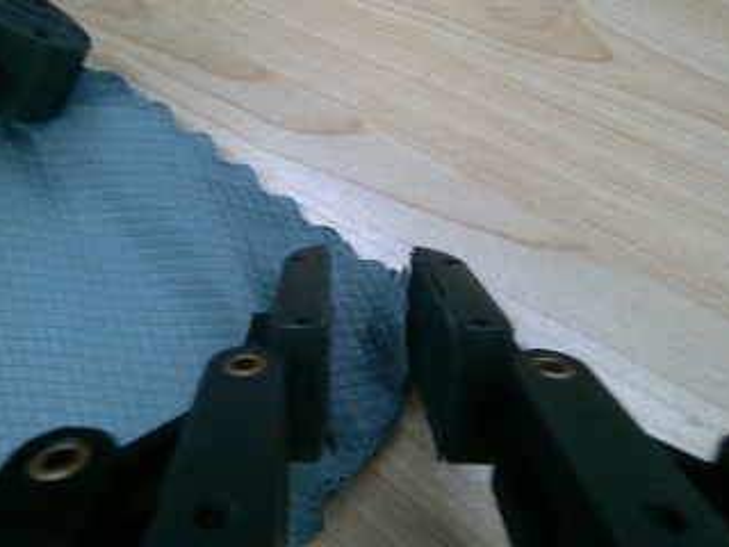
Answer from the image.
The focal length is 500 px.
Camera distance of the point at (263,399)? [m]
0.060 metres

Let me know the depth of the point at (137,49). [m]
0.144 metres

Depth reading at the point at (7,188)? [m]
0.104 metres

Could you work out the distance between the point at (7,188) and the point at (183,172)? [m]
0.039 metres

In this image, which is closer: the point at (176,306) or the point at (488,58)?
the point at (176,306)

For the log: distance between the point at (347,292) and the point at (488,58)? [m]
0.092 metres

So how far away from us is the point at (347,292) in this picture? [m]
0.098 metres

